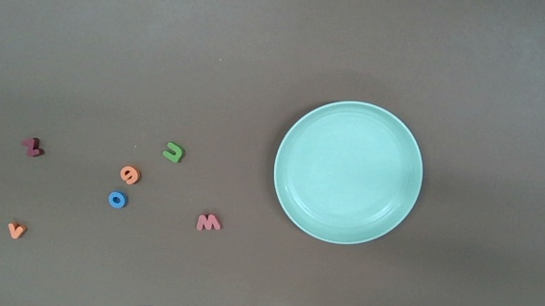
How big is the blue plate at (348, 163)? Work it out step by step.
Real span ≈ 19.7 cm
Edges: (274, 172), (422, 172)
Apparent span = 422 - 274 = 148 px
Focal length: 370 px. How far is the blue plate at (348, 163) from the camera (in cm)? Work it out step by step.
Depth = focal length · real span / apparent span = 370 · 19.7 / 148 = 49.2 cm
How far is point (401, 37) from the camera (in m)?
0.471
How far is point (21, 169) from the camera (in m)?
0.556
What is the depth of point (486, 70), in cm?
47.6
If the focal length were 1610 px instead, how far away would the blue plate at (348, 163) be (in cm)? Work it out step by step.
Depth = focal length · real span / apparent span = 1610 · 19.7 / 148 = 214.3 cm
